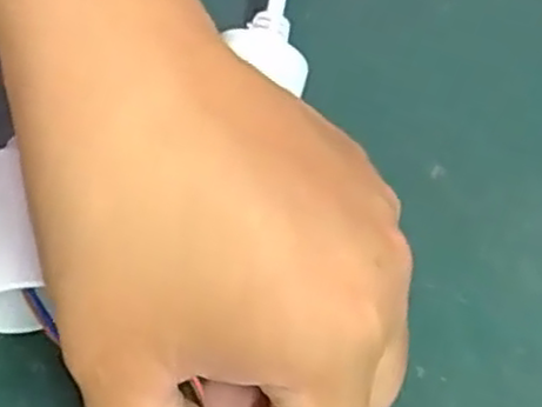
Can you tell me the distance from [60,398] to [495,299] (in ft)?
0.401

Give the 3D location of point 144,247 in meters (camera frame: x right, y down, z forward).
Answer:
(-0.024, 0.008, 0.155)

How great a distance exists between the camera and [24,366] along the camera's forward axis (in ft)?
0.725

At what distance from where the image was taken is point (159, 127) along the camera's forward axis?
0.514 feet

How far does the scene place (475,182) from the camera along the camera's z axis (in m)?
0.240

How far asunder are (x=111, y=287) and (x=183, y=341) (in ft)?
0.059

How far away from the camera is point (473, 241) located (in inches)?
9.18

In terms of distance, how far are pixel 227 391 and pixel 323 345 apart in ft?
0.186

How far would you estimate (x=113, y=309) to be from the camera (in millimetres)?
161

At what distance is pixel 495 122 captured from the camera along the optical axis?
24.8 cm

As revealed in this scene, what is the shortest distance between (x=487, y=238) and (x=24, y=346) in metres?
0.133

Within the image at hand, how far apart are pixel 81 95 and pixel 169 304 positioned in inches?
1.69

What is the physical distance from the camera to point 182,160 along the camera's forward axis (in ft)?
0.511

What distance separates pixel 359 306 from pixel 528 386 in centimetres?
8.6

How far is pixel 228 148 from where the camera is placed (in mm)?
162

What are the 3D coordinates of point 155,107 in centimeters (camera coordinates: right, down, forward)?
(-2.2, -1.8, 15.9)

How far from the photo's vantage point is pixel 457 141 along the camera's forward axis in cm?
24.6

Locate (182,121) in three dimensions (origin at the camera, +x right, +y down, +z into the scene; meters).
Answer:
(-0.017, -0.015, 0.160)
